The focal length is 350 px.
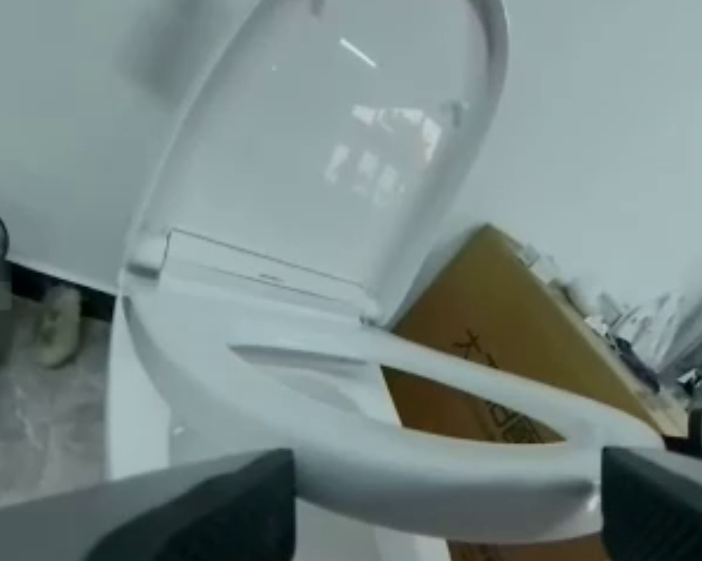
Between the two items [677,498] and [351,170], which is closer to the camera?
[677,498]

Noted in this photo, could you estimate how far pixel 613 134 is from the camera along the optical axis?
2.567 feet

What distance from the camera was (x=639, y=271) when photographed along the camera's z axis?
1.260 m

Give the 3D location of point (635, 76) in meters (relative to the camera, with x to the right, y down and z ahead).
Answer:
(0.719, -0.568, 0.669)

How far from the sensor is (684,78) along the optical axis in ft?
2.222

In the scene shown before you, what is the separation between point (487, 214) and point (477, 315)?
28.0 cm

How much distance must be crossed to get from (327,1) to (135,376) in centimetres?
44.4

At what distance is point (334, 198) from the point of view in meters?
0.499

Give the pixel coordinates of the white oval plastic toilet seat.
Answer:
(428,472)

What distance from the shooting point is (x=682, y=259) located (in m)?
1.314

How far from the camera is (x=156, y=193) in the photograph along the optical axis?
398 mm

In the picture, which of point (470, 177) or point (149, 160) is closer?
point (149, 160)

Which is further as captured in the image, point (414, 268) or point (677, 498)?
point (414, 268)

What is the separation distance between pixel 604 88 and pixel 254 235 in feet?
2.942

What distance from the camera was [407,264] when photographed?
56.8 centimetres

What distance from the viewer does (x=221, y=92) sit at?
37.6cm

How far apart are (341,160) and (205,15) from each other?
0.354m

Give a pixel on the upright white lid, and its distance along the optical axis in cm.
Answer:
(358, 132), 46.1 cm

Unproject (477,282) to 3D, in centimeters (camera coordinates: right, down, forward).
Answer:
(31.3, 0.6, 84.5)
